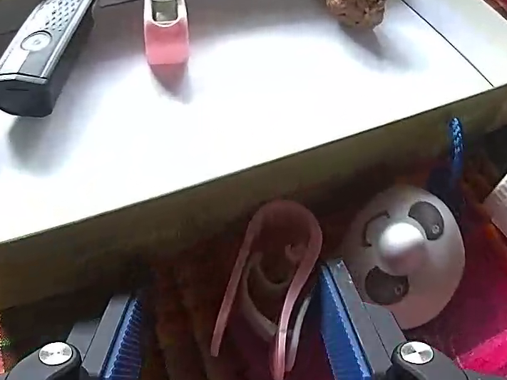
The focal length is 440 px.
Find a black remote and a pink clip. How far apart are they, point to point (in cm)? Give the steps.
Black remote: at (26, 83), depth ~ 14.5 cm
Pink clip: at (283, 234), depth ~ 12.5 cm
Difference in the image plane ~ 10.2 cm
Depth difference = 14.5 - 12.5 = 2.0 cm
Distance = sqrt(difference in the image plane**2 + depth difference**2) = sqrt(10.2**2 + 2.0**2) = 10.4 cm
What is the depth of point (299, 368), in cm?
11.3
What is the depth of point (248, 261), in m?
0.12
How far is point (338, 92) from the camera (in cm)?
18.4
